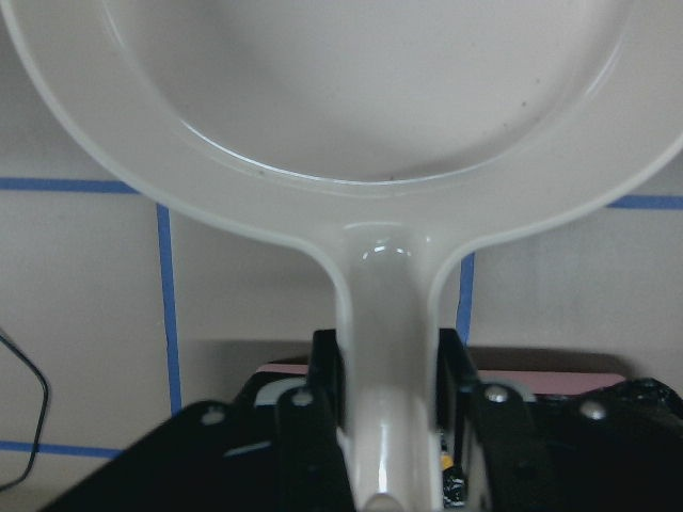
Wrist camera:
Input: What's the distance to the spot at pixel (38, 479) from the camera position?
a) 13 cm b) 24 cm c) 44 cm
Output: c
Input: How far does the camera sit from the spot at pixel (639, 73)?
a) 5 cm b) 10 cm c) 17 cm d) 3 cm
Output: c
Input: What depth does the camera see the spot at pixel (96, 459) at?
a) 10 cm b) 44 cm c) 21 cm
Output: b
